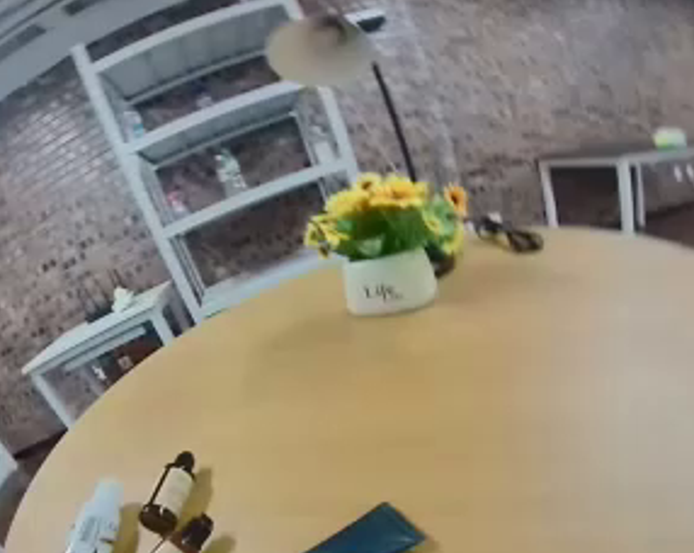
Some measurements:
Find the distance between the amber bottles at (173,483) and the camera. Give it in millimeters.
231 mm.
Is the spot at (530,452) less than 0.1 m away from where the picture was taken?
No.
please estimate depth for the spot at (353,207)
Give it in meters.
0.485 m.
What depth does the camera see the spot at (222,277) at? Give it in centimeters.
236.8 cm.
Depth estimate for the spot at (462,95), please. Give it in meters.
2.615 m.
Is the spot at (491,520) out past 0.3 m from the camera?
No.
